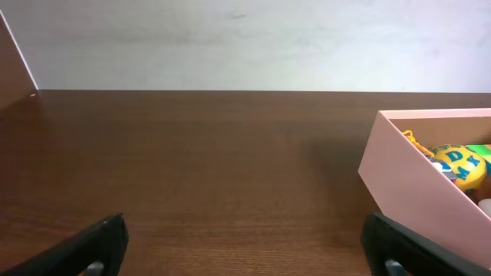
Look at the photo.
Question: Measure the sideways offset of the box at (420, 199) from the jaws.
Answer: Right 17.4 centimeters.

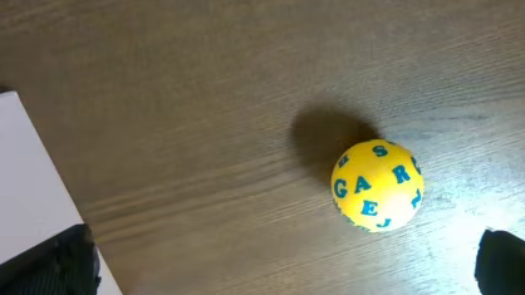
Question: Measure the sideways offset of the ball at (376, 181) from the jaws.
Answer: Right 5.3 centimeters.

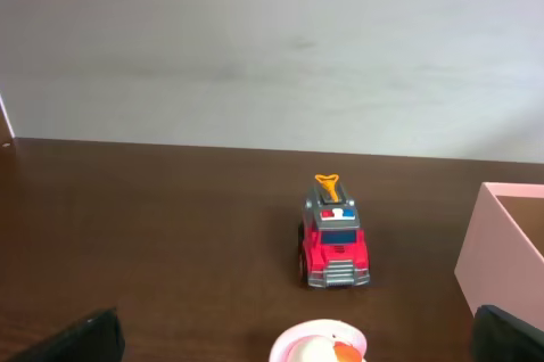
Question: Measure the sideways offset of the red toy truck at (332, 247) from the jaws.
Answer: Right 3.1 centimeters.

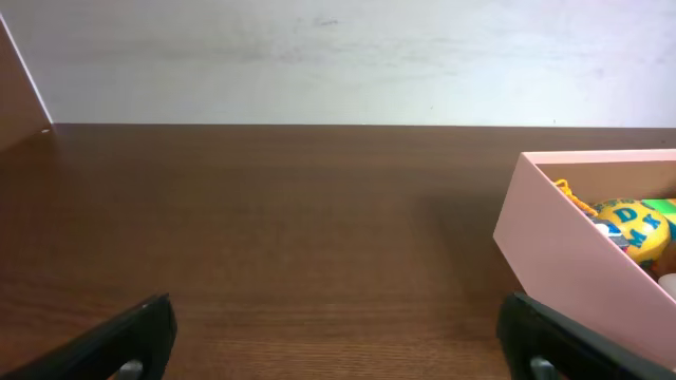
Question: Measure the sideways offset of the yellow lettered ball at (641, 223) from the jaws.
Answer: Right 26.2 centimeters.

